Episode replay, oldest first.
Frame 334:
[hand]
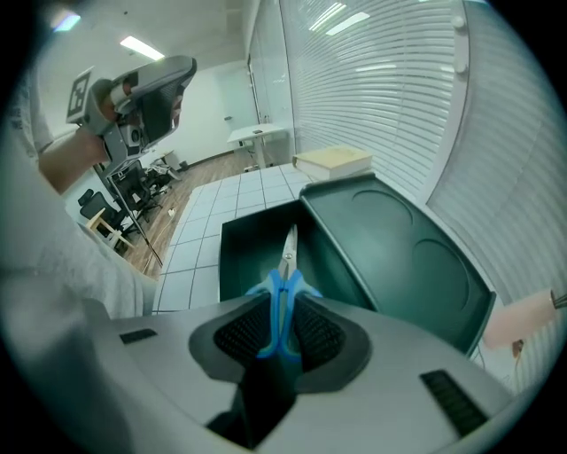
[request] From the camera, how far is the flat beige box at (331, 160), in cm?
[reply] 32.0
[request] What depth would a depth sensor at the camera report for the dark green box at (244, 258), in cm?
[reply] 19.9
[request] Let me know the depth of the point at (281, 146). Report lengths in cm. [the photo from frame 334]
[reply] 159.2
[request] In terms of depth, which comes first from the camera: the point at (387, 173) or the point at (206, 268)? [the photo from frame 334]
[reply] point at (206, 268)
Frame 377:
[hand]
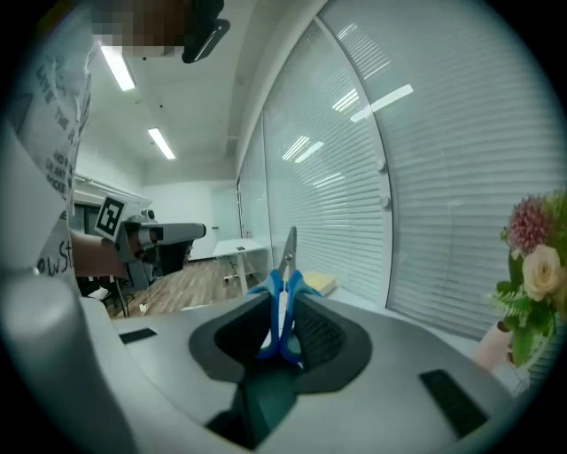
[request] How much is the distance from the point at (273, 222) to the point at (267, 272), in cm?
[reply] 78.8
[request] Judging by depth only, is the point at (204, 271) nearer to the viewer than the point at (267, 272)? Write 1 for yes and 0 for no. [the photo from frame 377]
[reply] 0
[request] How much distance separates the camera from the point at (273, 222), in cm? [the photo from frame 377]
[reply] 127.7
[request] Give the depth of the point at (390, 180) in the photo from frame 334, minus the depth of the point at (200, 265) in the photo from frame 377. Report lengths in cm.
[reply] -327.6
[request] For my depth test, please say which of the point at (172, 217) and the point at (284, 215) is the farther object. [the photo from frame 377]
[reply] point at (172, 217)
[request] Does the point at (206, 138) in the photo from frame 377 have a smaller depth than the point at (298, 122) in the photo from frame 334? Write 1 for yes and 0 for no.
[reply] 0
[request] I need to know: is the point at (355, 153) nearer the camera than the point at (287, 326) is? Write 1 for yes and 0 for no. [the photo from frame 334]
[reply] 0
